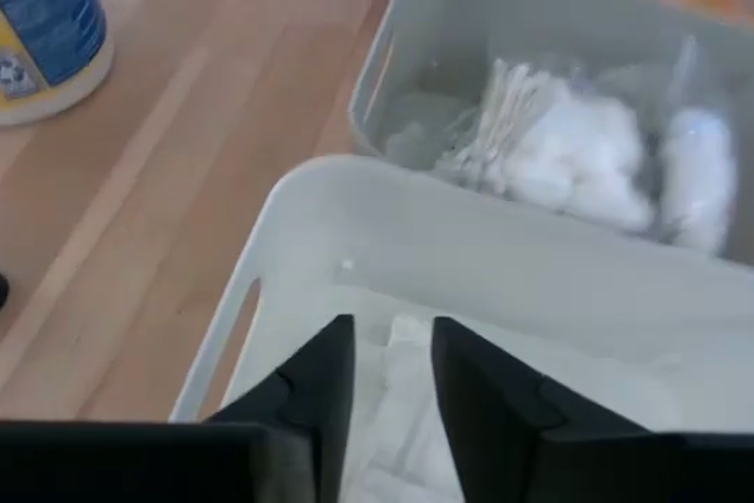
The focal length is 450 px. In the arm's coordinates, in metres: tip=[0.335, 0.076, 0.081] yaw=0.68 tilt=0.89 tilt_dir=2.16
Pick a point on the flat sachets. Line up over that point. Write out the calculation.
Flat sachets: pixel (387, 411)
Where the gripper would land: (350, 412)
Error right in the image ≈ 0.013 m
Error up in the image ≈ -0.001 m
Image right, in the arm's axes = (cos(yaw), sin(yaw)) = (cos(0.68), sin(0.68)) = (0.778, 0.629)
Image up, in the arm's axes = (-sin(yaw), cos(yaw)) = (-0.629, 0.778)
Move = error right · image right + error up · image up = 0.013 · (0.778, 0.629) + (-0.001) · (-0.629, 0.778) = (0.011, 0.007) m
New position = tip + move = (0.335, 0.076) + (0.011, 0.007) = (0.346, 0.083) m
Distance to move = √(0.011² + 0.007²) = 0.013 m
Lined up to begin with (within 0.02 m)? 0.013 < 0.02, so yes
